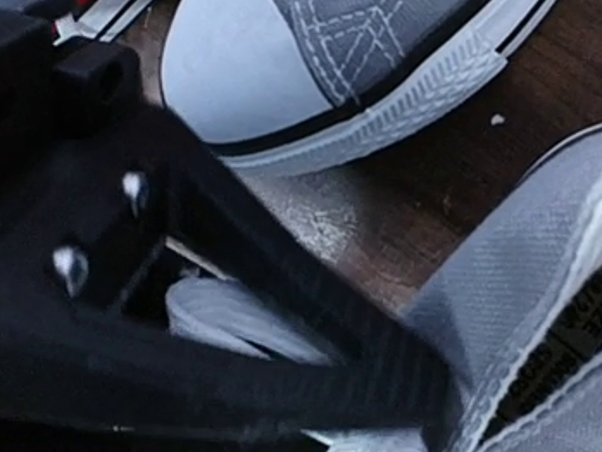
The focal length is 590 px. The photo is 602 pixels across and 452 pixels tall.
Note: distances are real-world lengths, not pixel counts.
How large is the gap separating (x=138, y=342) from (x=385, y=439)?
1.69 inches

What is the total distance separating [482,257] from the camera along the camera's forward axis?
0.299ft

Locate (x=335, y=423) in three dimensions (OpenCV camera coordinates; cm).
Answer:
(0.5, 3.0, 8.7)

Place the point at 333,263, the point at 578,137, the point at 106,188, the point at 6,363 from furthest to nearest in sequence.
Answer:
the point at 333,263 > the point at 578,137 > the point at 106,188 > the point at 6,363

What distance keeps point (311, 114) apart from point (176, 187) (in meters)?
0.04

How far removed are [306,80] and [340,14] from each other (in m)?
0.02

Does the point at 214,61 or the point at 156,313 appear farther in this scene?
the point at 214,61

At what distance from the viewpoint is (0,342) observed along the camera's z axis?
7.3cm

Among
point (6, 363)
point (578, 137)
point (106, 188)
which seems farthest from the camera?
point (578, 137)

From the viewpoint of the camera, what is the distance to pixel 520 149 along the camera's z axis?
0.13m

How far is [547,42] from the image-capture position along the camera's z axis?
0.416 feet

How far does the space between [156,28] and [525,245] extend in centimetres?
19.5

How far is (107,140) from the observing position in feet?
0.34

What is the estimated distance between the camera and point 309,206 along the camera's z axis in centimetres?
18.0

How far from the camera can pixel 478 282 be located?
0.300 ft

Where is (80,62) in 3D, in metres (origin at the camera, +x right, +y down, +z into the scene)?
(-0.041, -0.029, 0.099)

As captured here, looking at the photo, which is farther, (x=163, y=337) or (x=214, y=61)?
(x=214, y=61)

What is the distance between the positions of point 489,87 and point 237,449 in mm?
103

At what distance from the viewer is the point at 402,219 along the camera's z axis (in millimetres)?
158

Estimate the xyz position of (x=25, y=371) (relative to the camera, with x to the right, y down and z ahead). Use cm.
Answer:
(-3.9, 2.0, 7.5)

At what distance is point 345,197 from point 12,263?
10.9 cm

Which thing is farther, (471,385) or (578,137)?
(578,137)

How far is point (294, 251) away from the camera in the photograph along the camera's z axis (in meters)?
0.10
